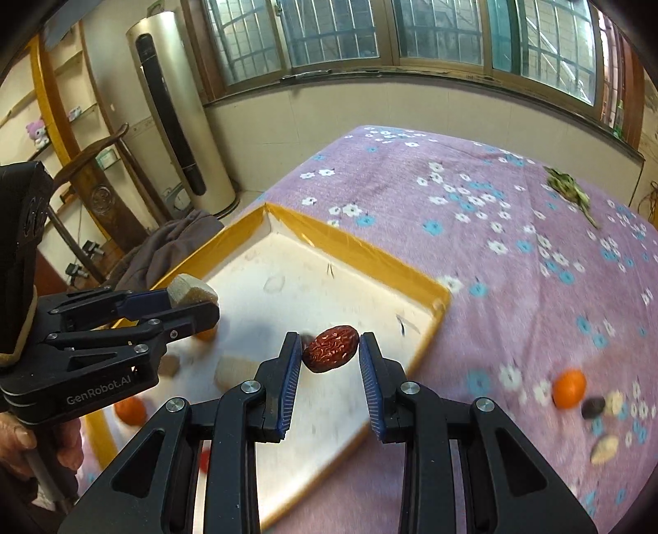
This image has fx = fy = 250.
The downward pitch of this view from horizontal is 48 degrees.
